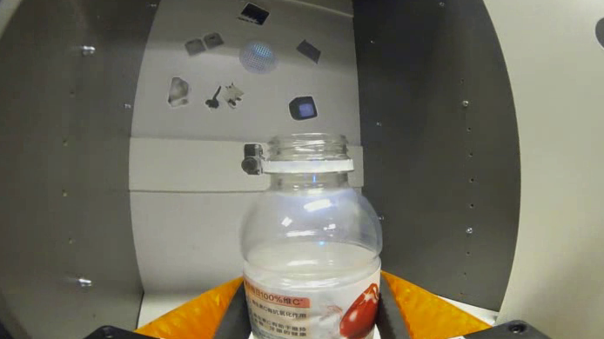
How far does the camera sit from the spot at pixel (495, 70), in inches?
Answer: about 8.4 inches
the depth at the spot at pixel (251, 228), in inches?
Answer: about 4.3 inches
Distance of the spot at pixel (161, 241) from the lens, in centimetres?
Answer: about 33.0 centimetres
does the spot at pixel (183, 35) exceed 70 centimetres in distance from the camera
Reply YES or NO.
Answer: NO
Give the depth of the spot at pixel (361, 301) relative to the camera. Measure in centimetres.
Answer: about 9.7 centimetres
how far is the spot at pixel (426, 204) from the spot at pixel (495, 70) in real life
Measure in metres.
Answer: about 0.194 metres
